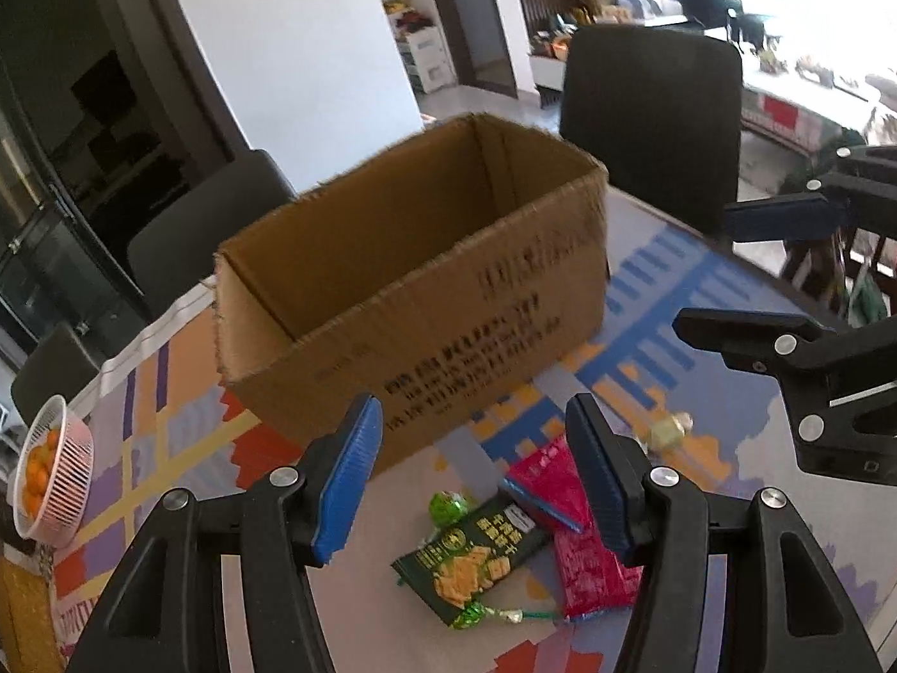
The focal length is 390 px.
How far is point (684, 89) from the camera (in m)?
0.540
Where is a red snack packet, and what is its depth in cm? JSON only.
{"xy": [543, 482], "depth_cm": 21.1}
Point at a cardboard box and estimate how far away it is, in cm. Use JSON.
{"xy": [440, 271], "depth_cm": 17.9}
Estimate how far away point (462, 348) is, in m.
0.222
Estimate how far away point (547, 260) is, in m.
0.213
